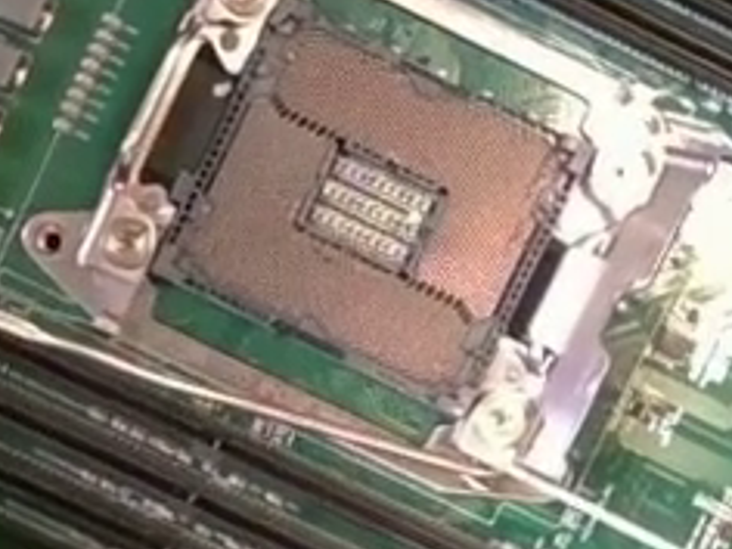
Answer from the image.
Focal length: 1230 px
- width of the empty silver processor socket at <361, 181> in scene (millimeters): 58
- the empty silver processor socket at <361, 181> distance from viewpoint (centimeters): 21.0
